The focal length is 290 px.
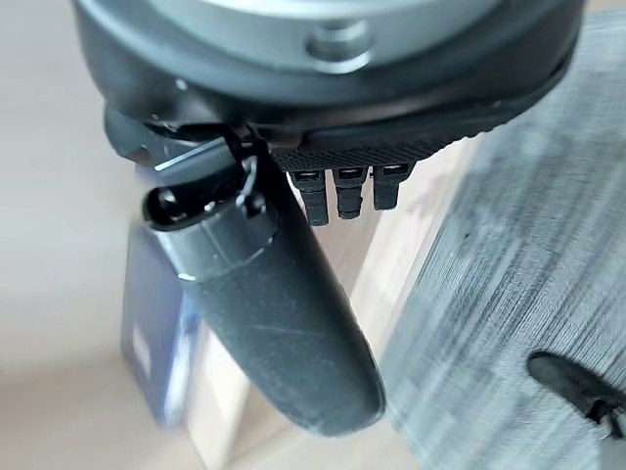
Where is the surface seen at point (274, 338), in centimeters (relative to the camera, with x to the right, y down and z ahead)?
(-0.9, 2.4, 7.5)

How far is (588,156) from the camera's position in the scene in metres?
0.483

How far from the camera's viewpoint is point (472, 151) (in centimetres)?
58.7

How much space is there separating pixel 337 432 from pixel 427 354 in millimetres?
692

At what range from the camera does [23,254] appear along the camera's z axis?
1.467ft

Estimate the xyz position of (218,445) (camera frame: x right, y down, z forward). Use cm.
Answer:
(-15.1, 32.8, 48.8)

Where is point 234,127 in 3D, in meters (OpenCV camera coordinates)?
(-0.015, -0.022, 0.058)

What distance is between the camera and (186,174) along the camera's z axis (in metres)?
0.061

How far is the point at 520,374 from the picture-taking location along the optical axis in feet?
1.892

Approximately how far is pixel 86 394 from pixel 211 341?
0.292 metres

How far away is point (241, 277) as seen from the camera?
0.217 ft

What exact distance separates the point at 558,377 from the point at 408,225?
0.367 meters

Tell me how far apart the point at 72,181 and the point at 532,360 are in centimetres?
83.6

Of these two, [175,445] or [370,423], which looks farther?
[175,445]

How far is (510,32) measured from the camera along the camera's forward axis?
0.045 m

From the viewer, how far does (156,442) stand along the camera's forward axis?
19.80 inches

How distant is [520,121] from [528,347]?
417 mm

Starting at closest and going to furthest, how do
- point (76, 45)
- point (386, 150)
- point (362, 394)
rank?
point (386, 150)
point (362, 394)
point (76, 45)

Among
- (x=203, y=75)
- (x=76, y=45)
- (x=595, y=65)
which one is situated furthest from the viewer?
(x=595, y=65)

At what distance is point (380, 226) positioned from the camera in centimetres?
67.6

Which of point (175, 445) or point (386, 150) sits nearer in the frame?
point (386, 150)

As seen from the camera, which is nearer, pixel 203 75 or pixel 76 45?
pixel 203 75

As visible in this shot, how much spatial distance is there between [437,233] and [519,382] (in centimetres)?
32.7
